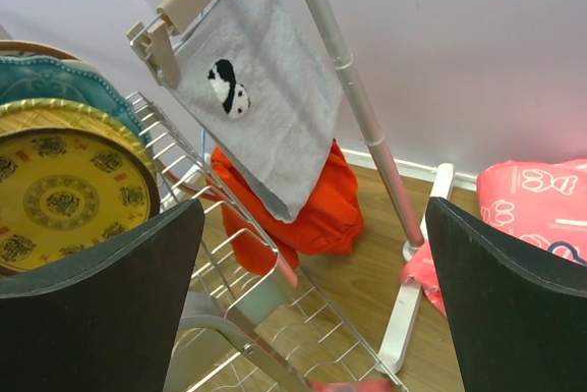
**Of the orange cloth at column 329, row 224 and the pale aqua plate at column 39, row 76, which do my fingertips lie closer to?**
The pale aqua plate.

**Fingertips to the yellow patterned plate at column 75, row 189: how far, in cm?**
30.3 centimeters.

